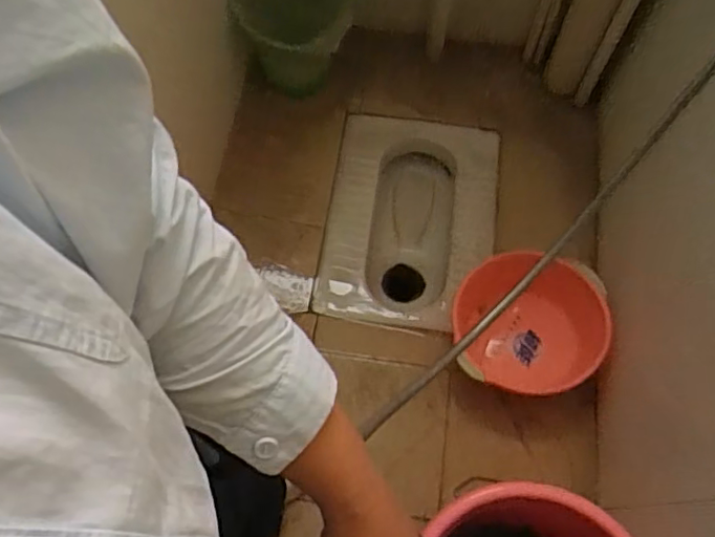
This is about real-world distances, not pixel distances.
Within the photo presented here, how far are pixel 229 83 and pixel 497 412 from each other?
0.97 m

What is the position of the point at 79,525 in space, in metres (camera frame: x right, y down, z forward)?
(-0.072, 0.067, 0.161)

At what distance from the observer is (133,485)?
6.92 inches

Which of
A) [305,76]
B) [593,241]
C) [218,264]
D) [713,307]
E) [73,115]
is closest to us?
[73,115]

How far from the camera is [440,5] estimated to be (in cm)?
137.7

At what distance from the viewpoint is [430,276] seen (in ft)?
4.80

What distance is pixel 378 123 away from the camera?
145.7 cm

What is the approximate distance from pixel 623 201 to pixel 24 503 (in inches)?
45.97

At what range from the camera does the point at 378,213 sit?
151.7 cm

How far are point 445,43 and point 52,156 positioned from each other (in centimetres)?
140.2

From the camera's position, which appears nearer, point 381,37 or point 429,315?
point 429,315

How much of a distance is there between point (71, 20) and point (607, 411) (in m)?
1.13

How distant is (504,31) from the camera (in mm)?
1442

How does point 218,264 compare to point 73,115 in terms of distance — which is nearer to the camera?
point 73,115

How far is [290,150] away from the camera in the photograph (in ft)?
4.89

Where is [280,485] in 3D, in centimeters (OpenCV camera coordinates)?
(-12.7, 35.7, 102.3)

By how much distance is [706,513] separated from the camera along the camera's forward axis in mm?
962

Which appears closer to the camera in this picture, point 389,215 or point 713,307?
point 713,307

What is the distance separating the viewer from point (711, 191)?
1.06m

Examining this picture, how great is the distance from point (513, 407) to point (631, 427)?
215 mm

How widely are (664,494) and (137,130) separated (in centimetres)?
106.7

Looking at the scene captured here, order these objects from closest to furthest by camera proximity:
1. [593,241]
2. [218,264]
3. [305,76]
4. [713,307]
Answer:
1. [218,264]
2. [713,307]
3. [593,241]
4. [305,76]

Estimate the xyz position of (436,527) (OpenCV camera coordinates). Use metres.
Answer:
(0.105, 0.342, 0.822)
